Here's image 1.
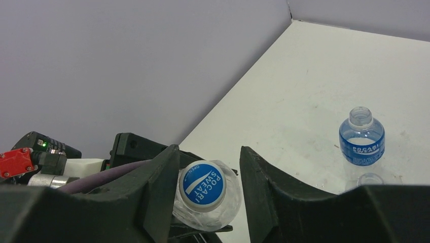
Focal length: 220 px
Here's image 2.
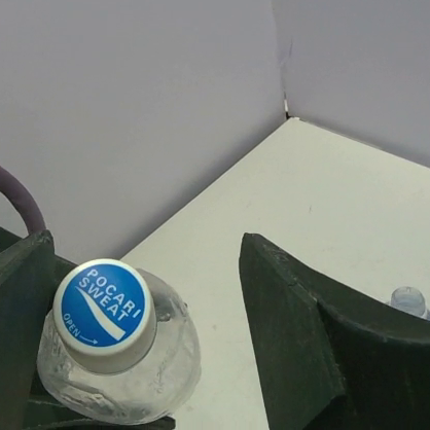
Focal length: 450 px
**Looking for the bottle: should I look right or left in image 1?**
right

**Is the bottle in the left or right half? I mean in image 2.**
left

